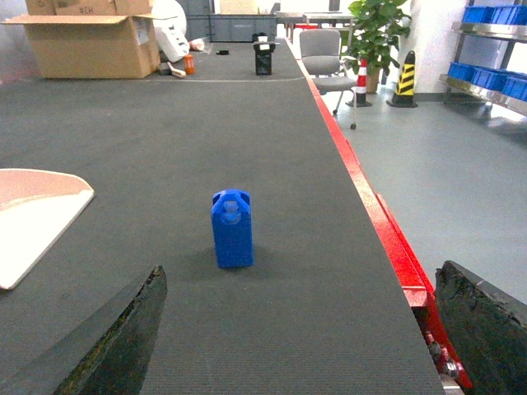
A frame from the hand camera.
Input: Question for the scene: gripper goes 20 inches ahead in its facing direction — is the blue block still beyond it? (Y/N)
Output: N
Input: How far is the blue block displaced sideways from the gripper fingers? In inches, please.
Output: Estimate: 2.2 inches to the left.
